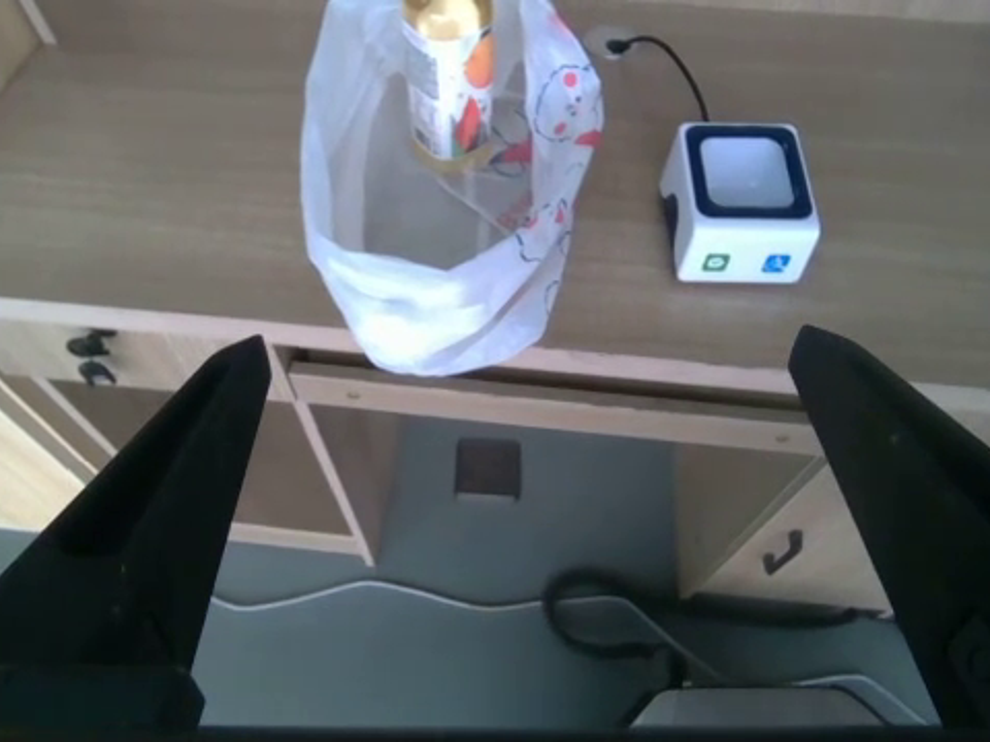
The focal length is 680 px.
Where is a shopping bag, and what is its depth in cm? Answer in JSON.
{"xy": [432, 207], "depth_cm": 55.6}
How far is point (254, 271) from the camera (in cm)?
52.4
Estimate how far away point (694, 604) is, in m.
1.10
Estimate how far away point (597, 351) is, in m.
0.49
